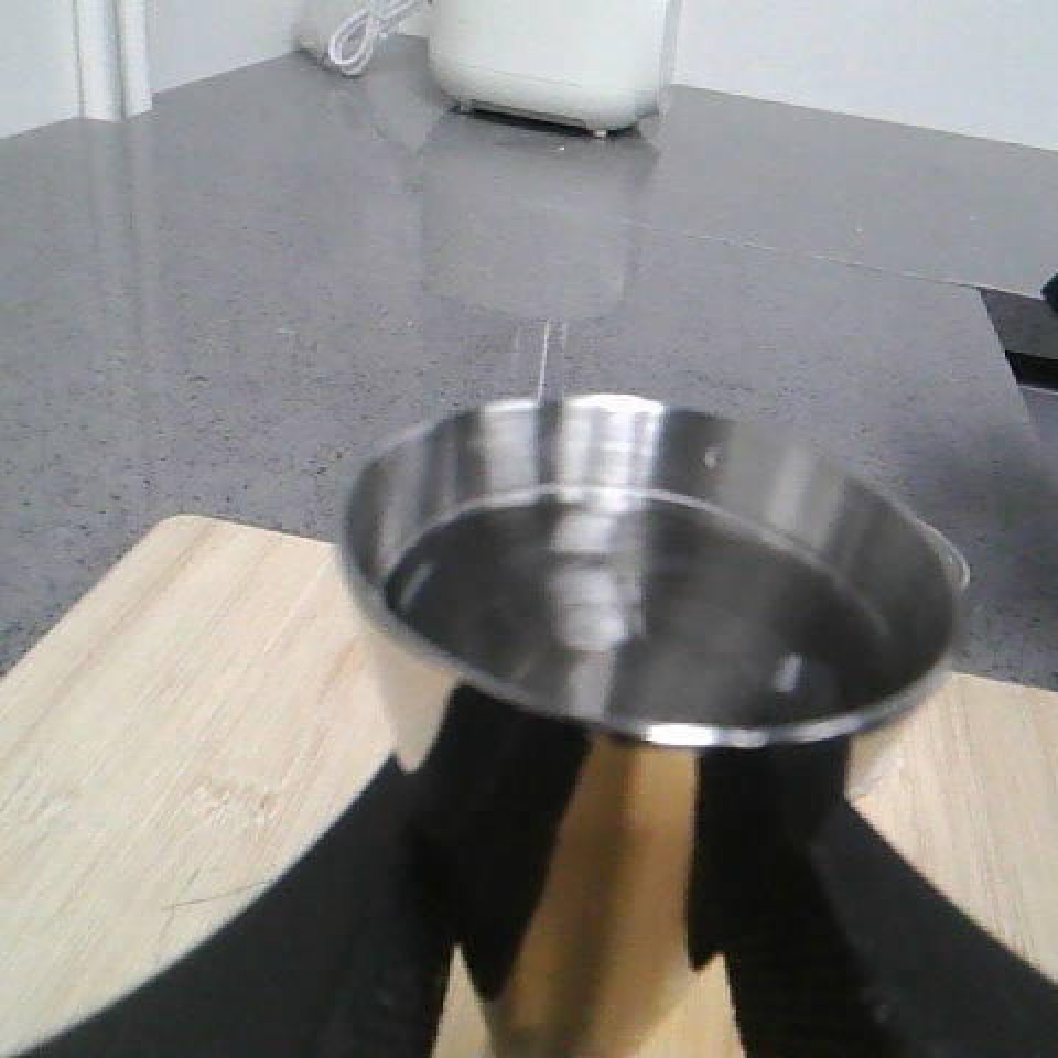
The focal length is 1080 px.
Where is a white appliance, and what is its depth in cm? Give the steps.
Location: (587, 65)
Edge pixels: (430, 67), (671, 67)
Size in the image = 671 − 430 = 241 px
Actual size ≈ 20.6 cm
Distance from the camera = focal length × actual size ÷ size in the image = 1080 × 20.6 ÷ 241 = 92.3 cm
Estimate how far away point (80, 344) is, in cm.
46.1
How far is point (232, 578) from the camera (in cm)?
30.6
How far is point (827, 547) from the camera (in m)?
0.10
